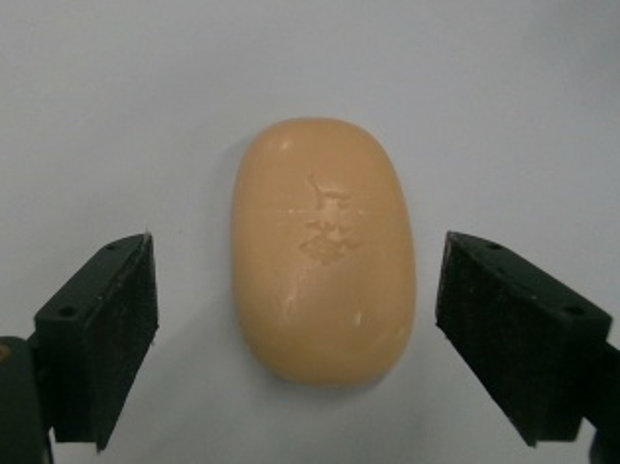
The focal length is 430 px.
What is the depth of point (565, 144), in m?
0.17
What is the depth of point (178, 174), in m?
0.16
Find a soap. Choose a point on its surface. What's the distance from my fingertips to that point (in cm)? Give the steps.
Where the fingertips would meet: at (290, 264), depth ≈ 11.4 cm
Soap: at (321, 240), depth ≈ 12.7 cm
Ahead = object depth - fingertip depth = 12.7 - 11.4 = 1.3 cm
Right of the fingertips ≈ 1.1 cm
Down from the fingertips ≈ -0.6 cm
Distance = sqrt(ahead^2 + right^2 + down^2) = sqrt(1.3^2 + 1.1^2 + (-0.6)^2) = 1.8 cm
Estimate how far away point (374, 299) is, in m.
0.12
